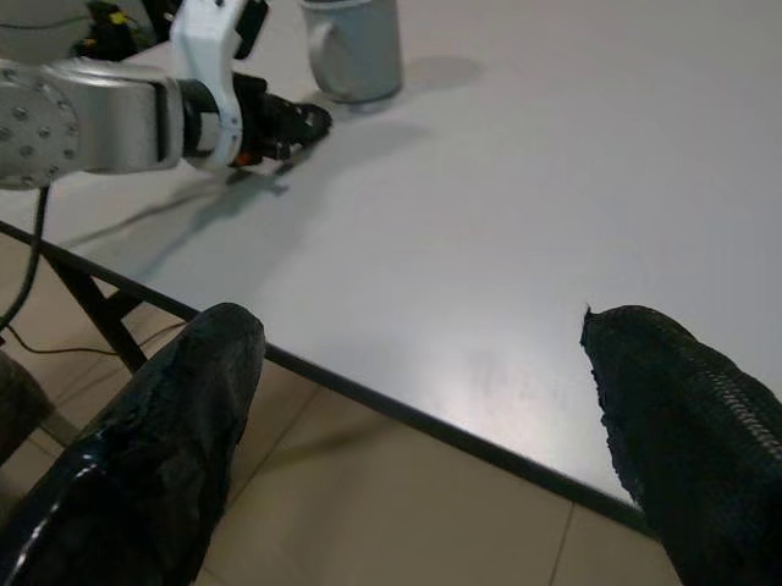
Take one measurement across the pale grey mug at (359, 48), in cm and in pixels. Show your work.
Physical size ≈ 7.8 cm
Endpoints: (310, 53), (400, 45)
Apparent size = √((400 − 310)² + (53 − 45)²) = 90 px
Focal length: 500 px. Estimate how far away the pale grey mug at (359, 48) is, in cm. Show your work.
Distance = focal length × physical size / apparent size = 500 × 7.8 / 90 = 43.3 cm
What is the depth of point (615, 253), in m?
0.27
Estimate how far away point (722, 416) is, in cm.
6.3
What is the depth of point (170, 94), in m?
0.29
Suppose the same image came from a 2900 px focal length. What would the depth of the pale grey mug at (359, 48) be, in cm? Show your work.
Distance = focal length × physical size / apparent size = 2900 × 7.8 / 90 = 251.3 cm
